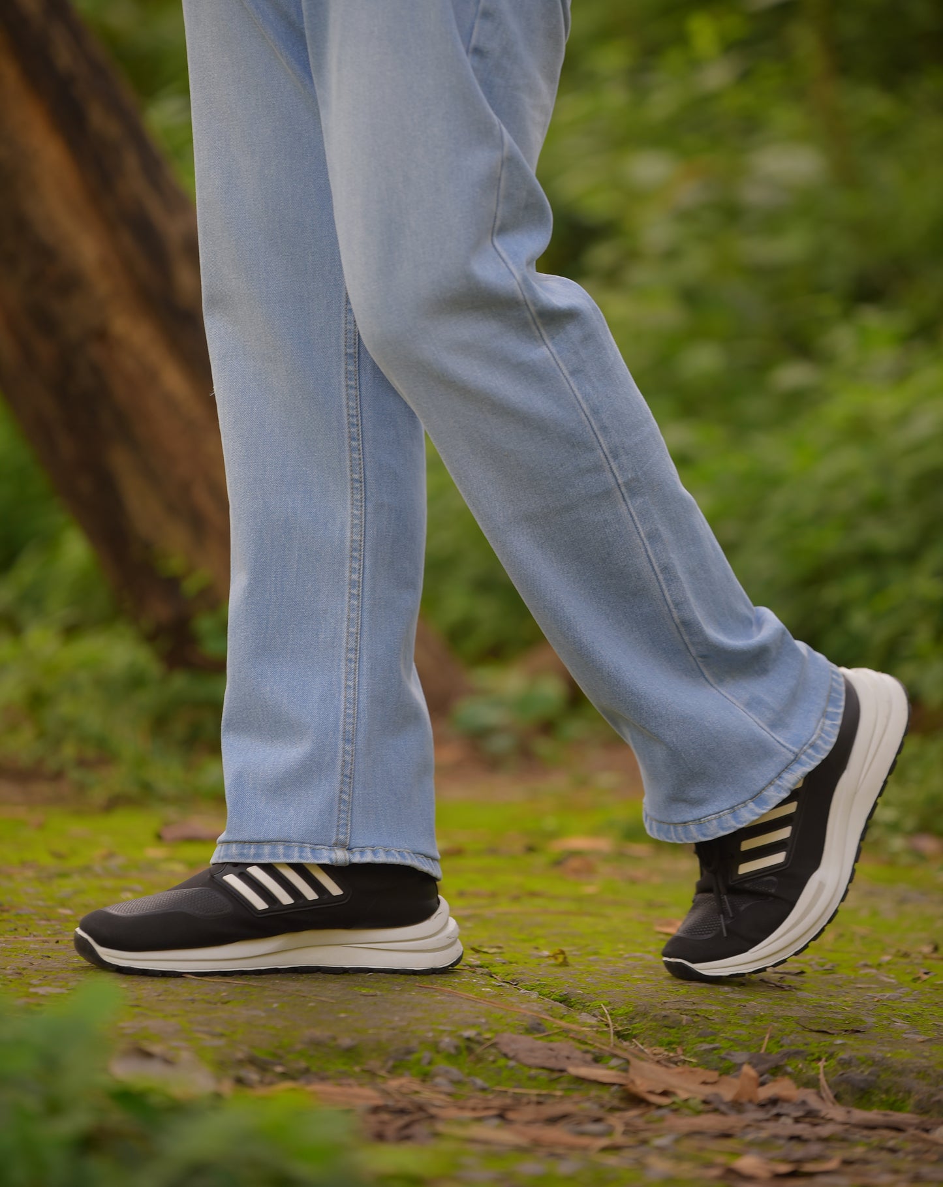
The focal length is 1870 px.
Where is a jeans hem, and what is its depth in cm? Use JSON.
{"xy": [322, 855], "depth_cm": 140.1}
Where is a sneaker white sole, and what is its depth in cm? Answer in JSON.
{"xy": [299, 952], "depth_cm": 142.5}
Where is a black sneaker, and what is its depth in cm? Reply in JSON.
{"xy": [278, 923], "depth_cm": 140.6}
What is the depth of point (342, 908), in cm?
141.4
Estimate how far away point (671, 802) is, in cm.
140.4
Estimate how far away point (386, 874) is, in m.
1.43
